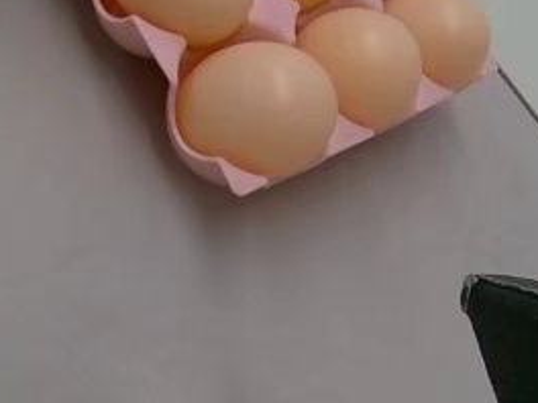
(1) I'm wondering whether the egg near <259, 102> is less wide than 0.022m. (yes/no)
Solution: No.
